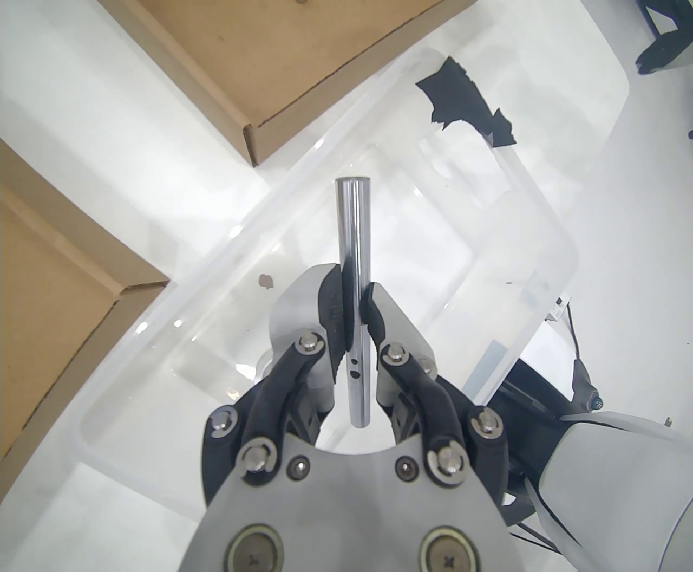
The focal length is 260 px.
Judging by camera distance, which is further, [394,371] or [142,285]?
[142,285]

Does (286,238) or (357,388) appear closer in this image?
(357,388)

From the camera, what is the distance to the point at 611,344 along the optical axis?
39.55 inches

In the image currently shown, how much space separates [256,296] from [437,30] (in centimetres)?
34.2

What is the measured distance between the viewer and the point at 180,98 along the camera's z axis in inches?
7.93

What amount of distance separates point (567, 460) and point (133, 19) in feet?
2.396

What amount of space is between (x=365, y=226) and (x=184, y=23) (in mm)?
248

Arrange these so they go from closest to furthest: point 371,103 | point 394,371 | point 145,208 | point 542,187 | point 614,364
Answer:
point 394,371 < point 145,208 < point 371,103 < point 542,187 < point 614,364

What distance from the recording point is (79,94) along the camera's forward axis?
0.589 feet

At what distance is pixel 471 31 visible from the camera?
27.7 cm

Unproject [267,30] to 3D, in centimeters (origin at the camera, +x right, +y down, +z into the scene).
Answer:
(-6.3, -22.3, 21.3)

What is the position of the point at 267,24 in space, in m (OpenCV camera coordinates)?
(-0.063, -0.229, 0.213)

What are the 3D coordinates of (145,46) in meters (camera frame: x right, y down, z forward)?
(-0.150, -0.184, 0.181)

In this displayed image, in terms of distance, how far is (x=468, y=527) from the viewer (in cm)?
4.8

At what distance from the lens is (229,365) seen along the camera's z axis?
0.223 meters

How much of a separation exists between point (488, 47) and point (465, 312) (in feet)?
1.027

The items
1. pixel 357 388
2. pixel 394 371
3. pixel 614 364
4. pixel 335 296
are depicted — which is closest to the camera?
pixel 394 371

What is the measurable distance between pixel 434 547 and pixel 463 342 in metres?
0.268

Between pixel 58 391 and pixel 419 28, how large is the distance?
16.94 inches

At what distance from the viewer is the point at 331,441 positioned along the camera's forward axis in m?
0.249

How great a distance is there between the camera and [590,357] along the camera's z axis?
0.987 metres

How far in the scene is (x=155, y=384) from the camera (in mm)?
206

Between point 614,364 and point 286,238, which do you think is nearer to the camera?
point 286,238
